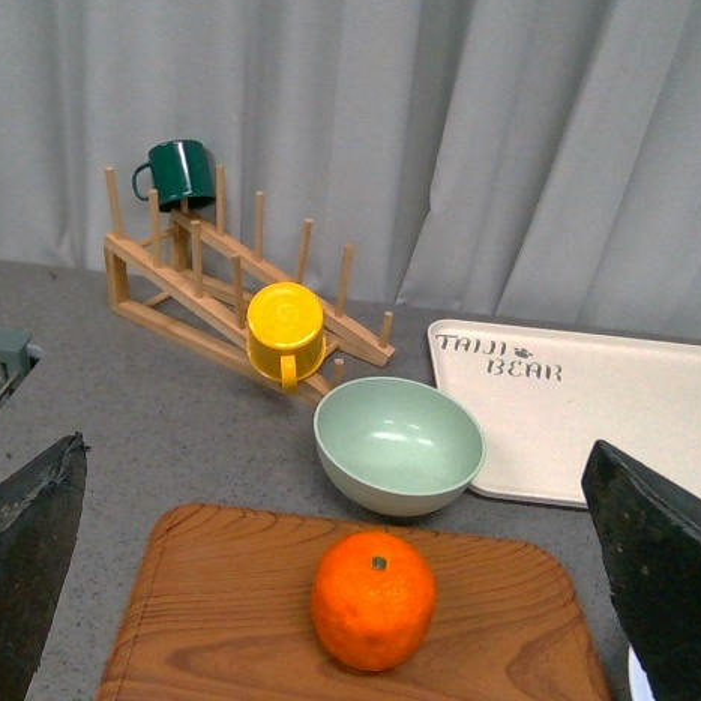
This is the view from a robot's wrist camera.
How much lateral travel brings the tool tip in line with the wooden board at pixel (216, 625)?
4.7 centimetres left
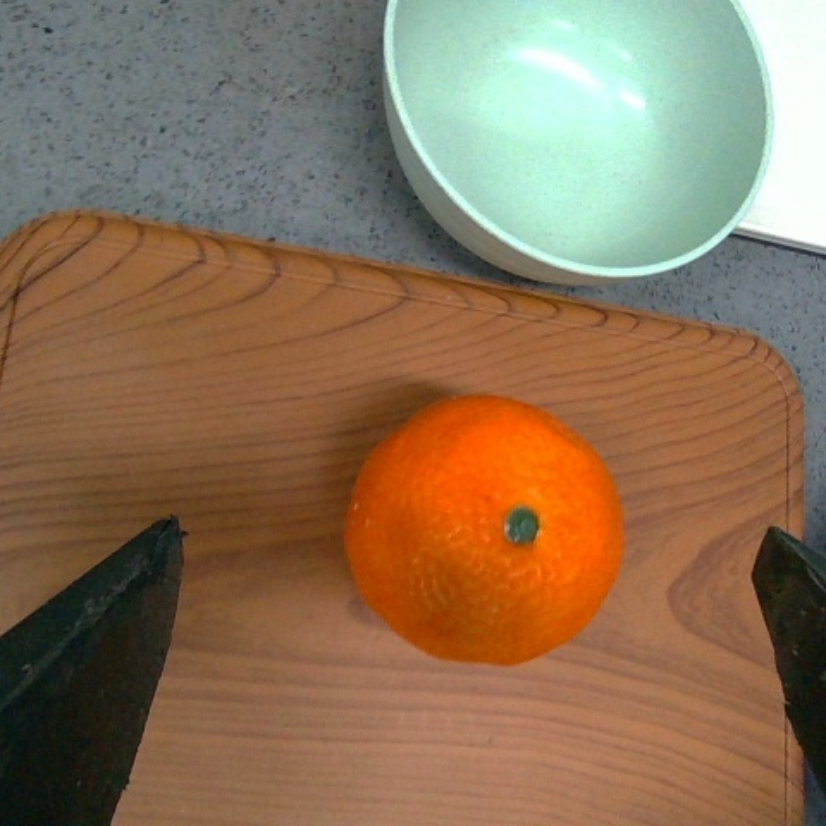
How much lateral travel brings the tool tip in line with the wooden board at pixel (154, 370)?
8.6 centimetres left
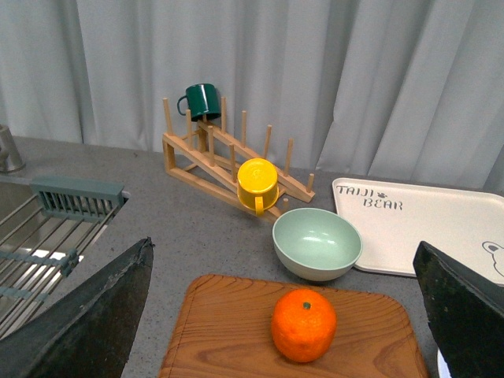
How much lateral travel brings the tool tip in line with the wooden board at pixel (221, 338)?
4.7 centimetres left
